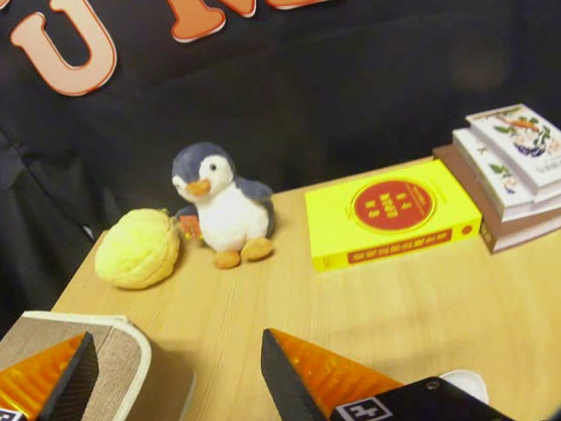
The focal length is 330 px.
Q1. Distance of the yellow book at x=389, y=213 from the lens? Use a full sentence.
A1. The z-distance from the camera to the yellow book at x=389, y=213 is 50.8 cm.

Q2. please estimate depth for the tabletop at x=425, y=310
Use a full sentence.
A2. The tabletop at x=425, y=310 has a depth from the camera of 38.7 cm.

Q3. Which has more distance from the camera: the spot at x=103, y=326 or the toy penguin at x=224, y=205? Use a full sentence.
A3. Given the toy penguin at x=224, y=205 and the spot at x=103, y=326, the farther one from the lens is the toy penguin at x=224, y=205.

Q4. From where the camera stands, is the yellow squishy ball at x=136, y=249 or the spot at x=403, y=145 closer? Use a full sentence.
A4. Comparing how far the yellow squishy ball at x=136, y=249 and the spot at x=403, y=145 are from the camera, the nearer is the yellow squishy ball at x=136, y=249.

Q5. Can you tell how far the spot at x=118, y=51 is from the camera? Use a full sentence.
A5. The camera sees the spot at x=118, y=51 at a depth of 60.2 cm.

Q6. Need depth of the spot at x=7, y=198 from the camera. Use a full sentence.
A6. The estimated depth of the spot at x=7, y=198 from the camera is 75.8 cm.

